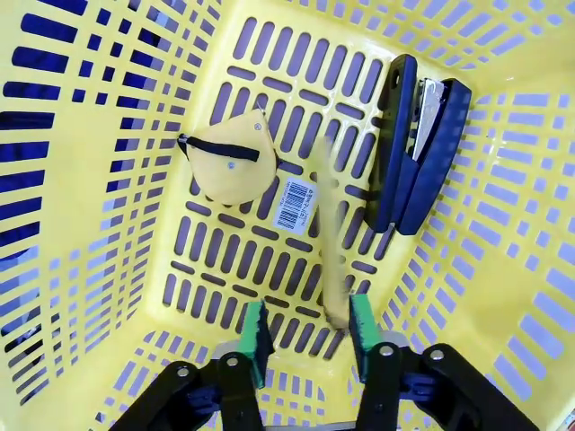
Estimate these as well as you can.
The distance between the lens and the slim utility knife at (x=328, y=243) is 24.0 cm.
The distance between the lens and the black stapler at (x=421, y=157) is 20.1 cm.
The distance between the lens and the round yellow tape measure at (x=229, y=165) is 21.4 cm.
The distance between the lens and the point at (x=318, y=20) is 20.1 cm.
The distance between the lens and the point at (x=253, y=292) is 26.3 cm.
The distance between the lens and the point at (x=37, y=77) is 8.5 cm.
